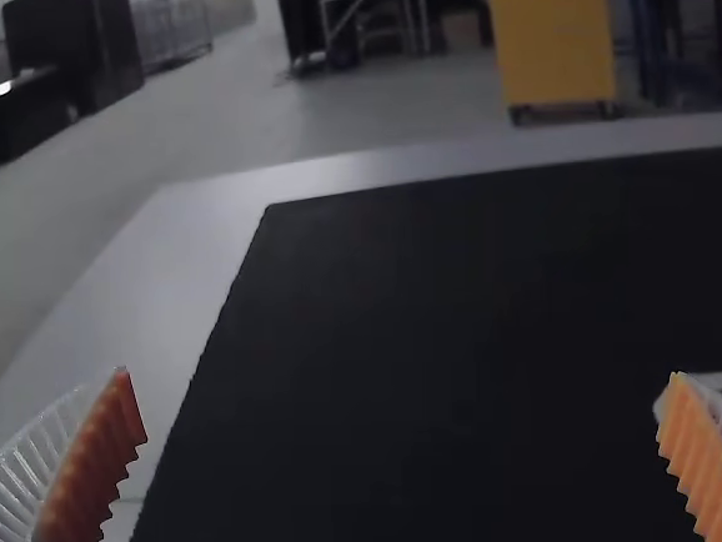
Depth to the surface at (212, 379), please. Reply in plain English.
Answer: Depth: 540 mm.
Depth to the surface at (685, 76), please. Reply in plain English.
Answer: Depth: 3988 mm.
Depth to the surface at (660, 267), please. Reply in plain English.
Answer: Depth: 568 mm.
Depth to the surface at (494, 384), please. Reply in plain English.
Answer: Depth: 468 mm.
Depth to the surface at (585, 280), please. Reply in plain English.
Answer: Depth: 575 mm.
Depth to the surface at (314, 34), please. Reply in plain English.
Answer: Depth: 6288 mm.
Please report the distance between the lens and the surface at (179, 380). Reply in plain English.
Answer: It's roughly 546 mm from the lens.
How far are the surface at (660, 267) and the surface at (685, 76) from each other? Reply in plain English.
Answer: Roughly 4111 mm.
